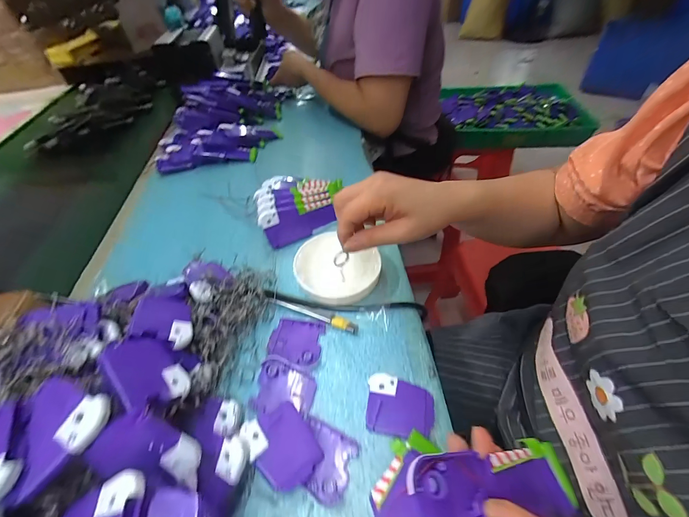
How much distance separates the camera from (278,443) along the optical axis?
0.849 ft

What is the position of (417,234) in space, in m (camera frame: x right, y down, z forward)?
(0.069, -0.022, 0.287)

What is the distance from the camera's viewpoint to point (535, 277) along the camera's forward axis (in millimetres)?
701

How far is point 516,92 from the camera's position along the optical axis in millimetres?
1252

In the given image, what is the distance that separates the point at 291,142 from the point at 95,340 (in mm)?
514

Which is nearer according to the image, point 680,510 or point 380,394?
point 680,510

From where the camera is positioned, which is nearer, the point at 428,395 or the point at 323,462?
the point at 323,462

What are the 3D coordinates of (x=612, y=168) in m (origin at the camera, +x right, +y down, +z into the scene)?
(0.239, -0.081, 0.273)

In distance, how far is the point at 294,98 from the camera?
31.02 inches

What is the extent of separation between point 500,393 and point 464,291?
83.8 cm

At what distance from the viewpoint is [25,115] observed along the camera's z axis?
78.1 centimetres

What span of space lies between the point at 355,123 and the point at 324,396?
1.832ft

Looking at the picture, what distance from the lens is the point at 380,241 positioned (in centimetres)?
29.4

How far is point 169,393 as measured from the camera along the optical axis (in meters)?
0.246

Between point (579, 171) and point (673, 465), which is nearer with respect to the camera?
point (673, 465)

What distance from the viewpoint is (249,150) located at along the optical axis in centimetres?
61.0

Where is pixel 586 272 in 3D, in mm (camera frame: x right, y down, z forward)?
(207, 12, 261)

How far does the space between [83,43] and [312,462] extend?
1.264 metres

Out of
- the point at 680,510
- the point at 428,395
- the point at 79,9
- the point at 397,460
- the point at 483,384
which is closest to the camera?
the point at 680,510

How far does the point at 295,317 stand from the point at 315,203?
17.5 centimetres

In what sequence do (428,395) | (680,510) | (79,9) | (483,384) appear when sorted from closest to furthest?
(680,510)
(428,395)
(483,384)
(79,9)

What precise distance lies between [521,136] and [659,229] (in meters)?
1.035

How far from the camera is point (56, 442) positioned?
0.190m
